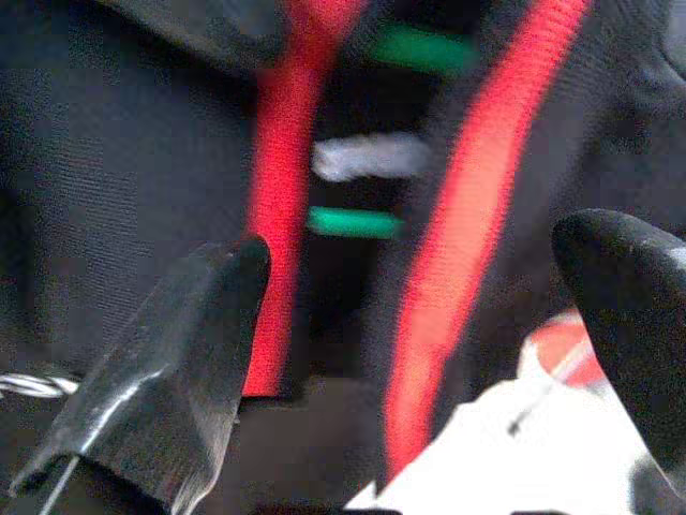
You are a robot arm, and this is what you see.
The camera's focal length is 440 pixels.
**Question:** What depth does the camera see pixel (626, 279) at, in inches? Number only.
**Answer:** 3.0

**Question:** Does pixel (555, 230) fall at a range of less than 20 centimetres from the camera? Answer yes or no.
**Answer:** Yes

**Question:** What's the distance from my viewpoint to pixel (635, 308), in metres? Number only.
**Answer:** 0.073

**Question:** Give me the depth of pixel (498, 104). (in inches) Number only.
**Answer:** 3.2

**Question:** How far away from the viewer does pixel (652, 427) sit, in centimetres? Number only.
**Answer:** 7.1

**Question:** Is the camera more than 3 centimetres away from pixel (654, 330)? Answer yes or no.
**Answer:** Yes

